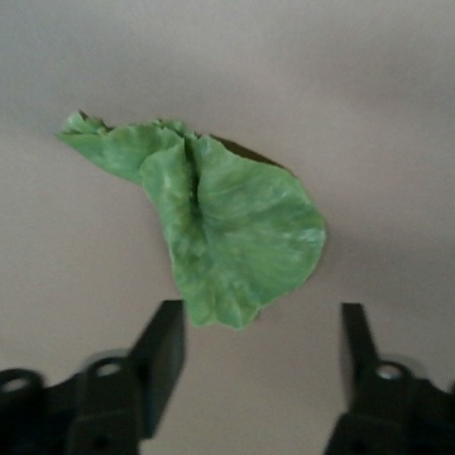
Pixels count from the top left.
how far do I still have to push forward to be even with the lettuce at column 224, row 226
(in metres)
0.096
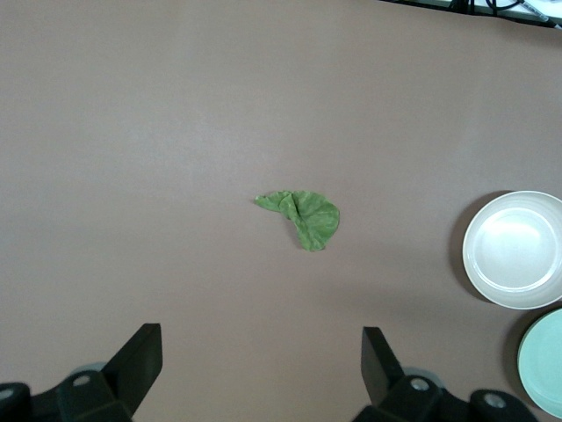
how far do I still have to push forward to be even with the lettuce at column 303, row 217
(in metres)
0.433
